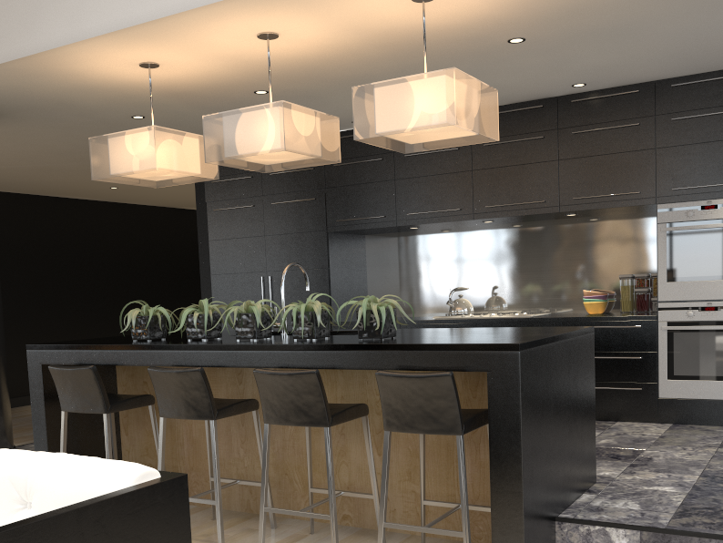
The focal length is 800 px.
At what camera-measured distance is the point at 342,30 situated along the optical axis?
15.1 ft

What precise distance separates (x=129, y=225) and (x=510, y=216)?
23.7ft

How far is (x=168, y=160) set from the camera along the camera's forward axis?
477cm

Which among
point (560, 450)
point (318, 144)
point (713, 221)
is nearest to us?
point (560, 450)

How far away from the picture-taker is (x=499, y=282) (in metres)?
7.32

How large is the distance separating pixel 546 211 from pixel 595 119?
759 millimetres

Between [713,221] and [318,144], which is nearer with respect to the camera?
[318,144]

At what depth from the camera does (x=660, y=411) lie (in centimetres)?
595

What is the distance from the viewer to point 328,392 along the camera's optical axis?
175 inches

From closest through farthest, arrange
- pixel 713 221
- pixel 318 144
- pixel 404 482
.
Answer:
1. pixel 404 482
2. pixel 318 144
3. pixel 713 221

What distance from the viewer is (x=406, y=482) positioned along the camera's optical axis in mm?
4186

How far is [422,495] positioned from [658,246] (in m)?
3.10

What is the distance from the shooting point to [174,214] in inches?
508

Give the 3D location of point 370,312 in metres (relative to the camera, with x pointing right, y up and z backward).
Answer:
(0.04, -0.20, -3.90)

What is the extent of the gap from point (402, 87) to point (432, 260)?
3.88 m

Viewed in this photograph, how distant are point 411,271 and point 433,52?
2994 mm

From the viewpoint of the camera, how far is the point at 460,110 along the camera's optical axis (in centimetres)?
380

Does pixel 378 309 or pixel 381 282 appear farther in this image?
pixel 381 282

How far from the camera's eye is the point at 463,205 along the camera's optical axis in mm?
6758

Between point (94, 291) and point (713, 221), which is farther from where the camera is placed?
point (94, 291)

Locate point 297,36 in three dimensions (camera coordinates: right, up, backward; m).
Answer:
(-0.36, 1.30, -4.67)

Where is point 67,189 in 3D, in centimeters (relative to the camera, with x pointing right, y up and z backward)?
(-374, 103, -1041)

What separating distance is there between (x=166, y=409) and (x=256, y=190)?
3937 millimetres
